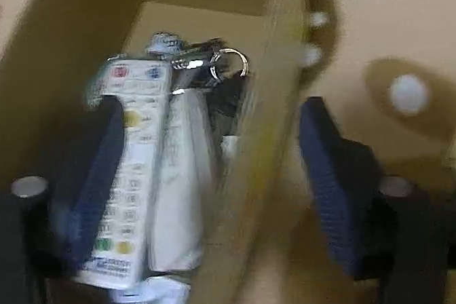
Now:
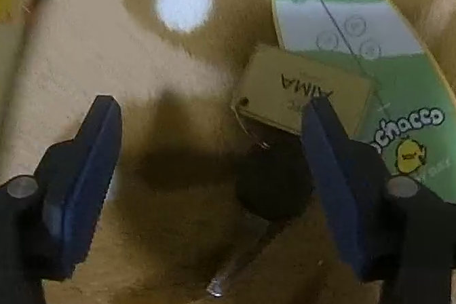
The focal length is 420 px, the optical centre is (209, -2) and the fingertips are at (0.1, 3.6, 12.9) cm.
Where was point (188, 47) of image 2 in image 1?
[413, 124]
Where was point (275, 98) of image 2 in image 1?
out of view
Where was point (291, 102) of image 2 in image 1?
out of view
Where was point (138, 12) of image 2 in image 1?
[380, 100]
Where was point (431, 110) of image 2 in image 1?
out of view
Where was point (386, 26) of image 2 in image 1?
out of view
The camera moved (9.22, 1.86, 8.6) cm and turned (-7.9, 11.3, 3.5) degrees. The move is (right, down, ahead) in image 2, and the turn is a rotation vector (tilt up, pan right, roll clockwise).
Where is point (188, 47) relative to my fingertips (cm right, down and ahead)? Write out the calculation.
Match in image 1: (413, 124)
Lens distortion: too large to triangulate
Depth by eye ~ 17.4 cm
Right of the camera = (x - centre x) * depth / focal length = (188 - 209) * 17.4 / 420 = -0.9 cm
Down from the camera = (y - centre y) * depth / focal length = (47 - (-2)) * 17.4 / 420 = 2.0 cm
Offset = (right, down, depth) - fingertips = (-0.9, 2.0, 17.4) - (0.1, 3.6, 12.9) = (-1.0, -1.6, 4.5) cm
Is that point where the fingertips would close? no
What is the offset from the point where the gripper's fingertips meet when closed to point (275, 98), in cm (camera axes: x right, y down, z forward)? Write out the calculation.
Match in image 1: out of view, so can't triangulate
Depth by eye ~ 15.2 cm
Right of the camera = (x - centre x) * depth / focal length = (275 - 209) * 15.2 / 420 = 2.4 cm
Down from the camera = (y - centre y) * depth / focal length = (98 - (-2)) * 15.2 / 420 = 3.6 cm
Offset = (right, down, depth) - fingertips = (2.4, 3.6, 15.2) - (0.1, 3.6, 12.9) = (2.3, 0.0, 2.3) cm
Is that point where the fingertips would close? no
